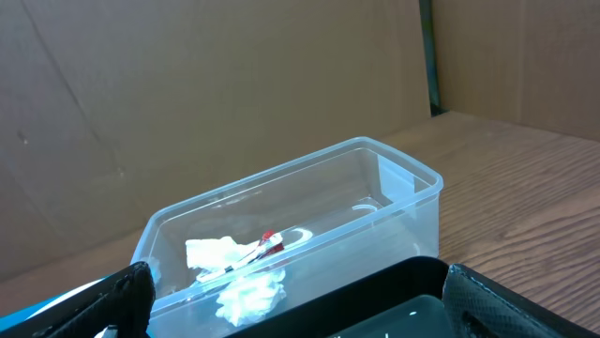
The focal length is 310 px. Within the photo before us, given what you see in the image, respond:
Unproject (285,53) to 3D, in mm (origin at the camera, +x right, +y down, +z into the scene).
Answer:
(-22, -216, 572)

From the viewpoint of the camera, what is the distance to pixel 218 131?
58.6 centimetres

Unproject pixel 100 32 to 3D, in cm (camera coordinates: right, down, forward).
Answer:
(-31.5, -21.6, 48.2)

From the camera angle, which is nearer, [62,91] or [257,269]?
[257,269]

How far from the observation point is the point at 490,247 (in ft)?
1.07

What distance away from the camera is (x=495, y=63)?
55.2 cm

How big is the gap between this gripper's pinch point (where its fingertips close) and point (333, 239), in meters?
0.18

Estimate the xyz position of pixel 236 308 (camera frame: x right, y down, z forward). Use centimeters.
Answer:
(-5.7, 13.2, 28.3)

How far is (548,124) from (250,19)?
0.54m

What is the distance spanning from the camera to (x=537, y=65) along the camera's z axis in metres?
0.48

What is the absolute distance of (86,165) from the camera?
0.54 metres

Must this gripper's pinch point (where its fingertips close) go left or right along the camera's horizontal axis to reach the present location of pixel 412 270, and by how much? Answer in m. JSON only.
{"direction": "right", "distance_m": 0.107}

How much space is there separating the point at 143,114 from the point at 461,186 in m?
0.54

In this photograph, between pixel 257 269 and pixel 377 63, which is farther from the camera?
pixel 377 63

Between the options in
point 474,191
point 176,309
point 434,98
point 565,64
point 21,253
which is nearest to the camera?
point 176,309

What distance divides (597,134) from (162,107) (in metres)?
0.69

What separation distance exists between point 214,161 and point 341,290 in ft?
1.34

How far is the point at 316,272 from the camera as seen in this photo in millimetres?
285

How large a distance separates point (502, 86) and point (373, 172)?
33.5cm

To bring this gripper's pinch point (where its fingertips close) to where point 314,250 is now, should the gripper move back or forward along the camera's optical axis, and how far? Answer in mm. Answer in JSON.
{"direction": "forward", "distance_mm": 171}

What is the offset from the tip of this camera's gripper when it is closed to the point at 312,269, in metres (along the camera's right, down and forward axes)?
(0.014, 0.060, 0.187)

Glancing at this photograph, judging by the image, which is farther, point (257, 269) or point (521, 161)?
point (521, 161)

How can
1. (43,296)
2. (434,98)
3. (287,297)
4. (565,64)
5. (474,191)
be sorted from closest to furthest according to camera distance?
1. (287,297)
2. (474,191)
3. (565,64)
4. (43,296)
5. (434,98)

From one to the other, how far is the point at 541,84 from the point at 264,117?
477mm

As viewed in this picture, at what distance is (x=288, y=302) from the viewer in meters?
0.29

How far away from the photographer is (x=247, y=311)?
288 millimetres

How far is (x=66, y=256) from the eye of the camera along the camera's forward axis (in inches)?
23.00
